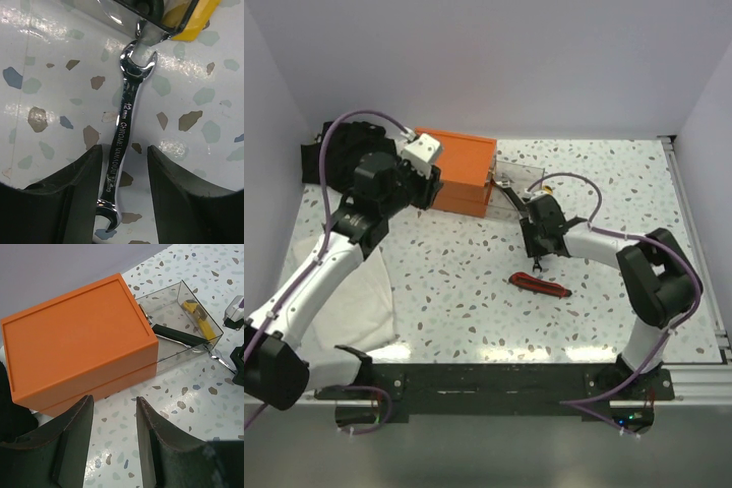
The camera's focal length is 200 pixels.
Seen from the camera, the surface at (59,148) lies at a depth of fifteen centimetres.
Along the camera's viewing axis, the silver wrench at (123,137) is fifteen centimetres out.
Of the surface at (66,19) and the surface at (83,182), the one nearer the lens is the surface at (83,182).
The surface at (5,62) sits fourteen centimetres from the camera.
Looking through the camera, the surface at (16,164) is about sixteen centimetres away.
